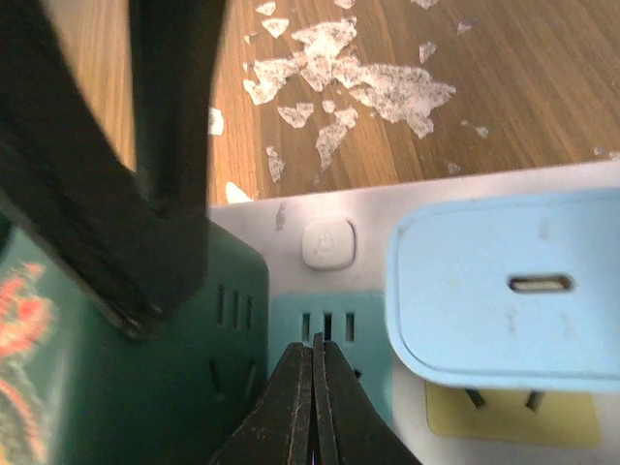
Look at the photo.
Q1. Determine whether pixel (268, 409) is located at a distance greater than 40 mm from the camera. (Y/N)
A1. Y

Q2. Distance from camera: which is greater, pixel (441, 46) or pixel (253, 77)? Reply in plain English.
A2. It's pixel (253, 77).

Q3. Is pixel (426, 20) farther from the camera than pixel (275, 284), or is it the other way around? Reply in plain English.
A3. I think pixel (426, 20).

Q4. does pixel (346, 301) sit further than 200 mm away from the lens
(Y/N)
A4. N

Q5. what is distance of pixel (414, 151) to the camera
Reply in plain English.
A5. Estimated at 148 mm.

Q6. Please compute the straight-line distance between pixel (275, 284) and pixel (426, 20). Reply in plain English.
A6. Estimated: 136 mm.

